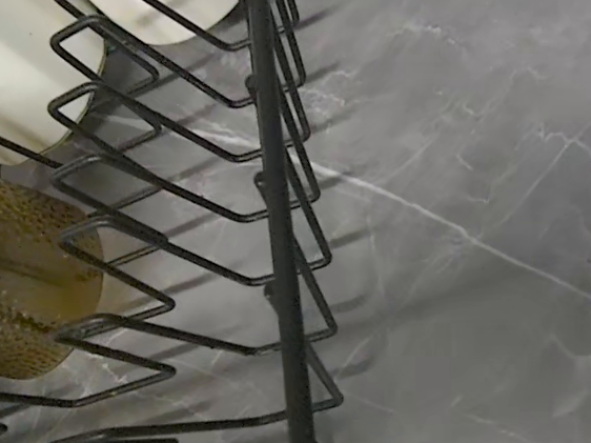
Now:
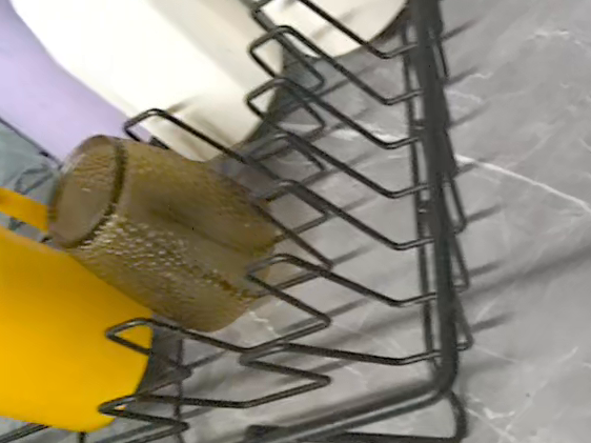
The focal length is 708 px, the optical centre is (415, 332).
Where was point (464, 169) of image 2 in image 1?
[327, 185]
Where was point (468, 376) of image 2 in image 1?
[338, 429]
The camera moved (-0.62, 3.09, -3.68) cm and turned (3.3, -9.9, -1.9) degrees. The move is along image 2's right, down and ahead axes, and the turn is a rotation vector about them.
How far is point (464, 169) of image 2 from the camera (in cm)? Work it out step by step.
In image 1: (327, 185)
Lens distortion: small, but non-square pixels can throw off triangulation
Depth by eye: about 33.5 cm
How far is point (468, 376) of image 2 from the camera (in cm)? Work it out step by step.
In image 1: (338, 429)
Lens distortion: small, but non-square pixels can throw off triangulation
Depth by eye: about 30.2 cm
